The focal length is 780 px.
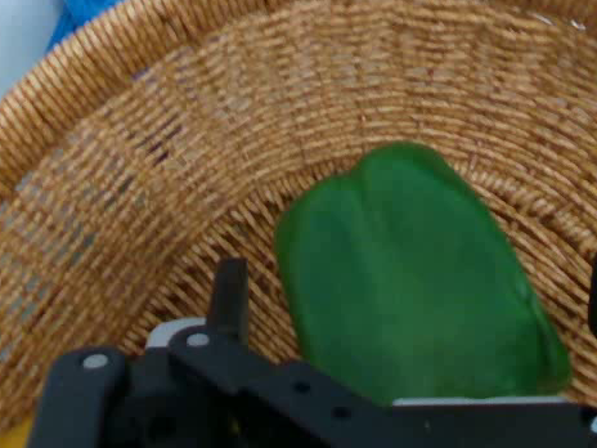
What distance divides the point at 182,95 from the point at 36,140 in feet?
0.139

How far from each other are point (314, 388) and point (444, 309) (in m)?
0.080

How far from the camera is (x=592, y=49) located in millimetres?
213

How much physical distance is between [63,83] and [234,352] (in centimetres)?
10.8

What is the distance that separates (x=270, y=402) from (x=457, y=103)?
145 mm

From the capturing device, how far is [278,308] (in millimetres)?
235

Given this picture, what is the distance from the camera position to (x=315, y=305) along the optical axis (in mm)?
196

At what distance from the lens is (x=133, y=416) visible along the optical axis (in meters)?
0.130

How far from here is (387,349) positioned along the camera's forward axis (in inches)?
7.33

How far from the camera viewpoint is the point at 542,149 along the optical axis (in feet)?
0.757

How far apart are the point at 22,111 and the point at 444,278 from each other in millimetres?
117

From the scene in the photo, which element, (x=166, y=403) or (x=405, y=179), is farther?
(x=405, y=179)

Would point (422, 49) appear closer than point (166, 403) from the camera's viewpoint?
No

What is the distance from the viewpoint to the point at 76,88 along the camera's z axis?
20.8 cm

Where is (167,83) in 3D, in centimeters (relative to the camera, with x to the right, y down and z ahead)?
(-3.7, -4.0, 22.1)

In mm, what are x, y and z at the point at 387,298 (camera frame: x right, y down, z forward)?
(22, 18, 191)

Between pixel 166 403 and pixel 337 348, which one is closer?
pixel 166 403

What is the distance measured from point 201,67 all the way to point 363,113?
52 millimetres

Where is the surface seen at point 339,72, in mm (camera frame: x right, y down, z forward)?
(12, -46, 232)

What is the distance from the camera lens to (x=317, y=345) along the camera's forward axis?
192mm

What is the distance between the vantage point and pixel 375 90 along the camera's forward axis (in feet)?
0.770
